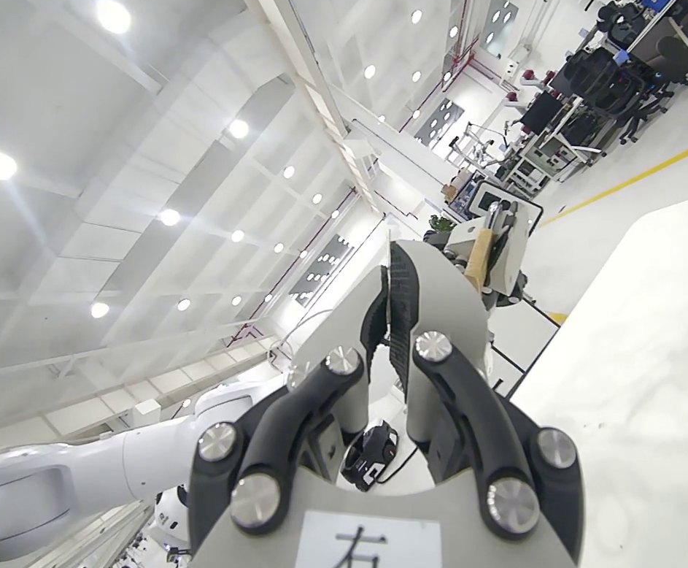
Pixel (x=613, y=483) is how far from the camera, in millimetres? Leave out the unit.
285
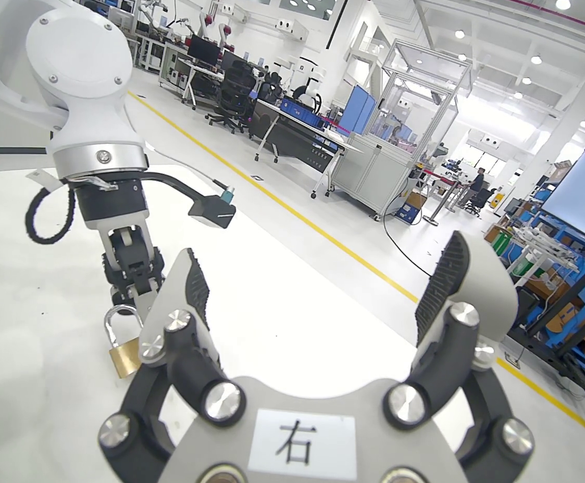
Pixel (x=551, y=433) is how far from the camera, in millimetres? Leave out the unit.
1257
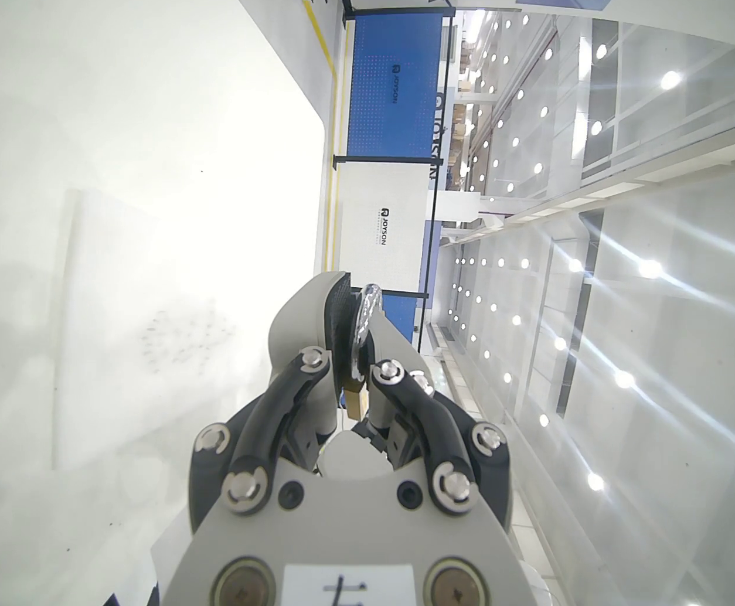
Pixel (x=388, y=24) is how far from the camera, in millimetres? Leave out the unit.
2690
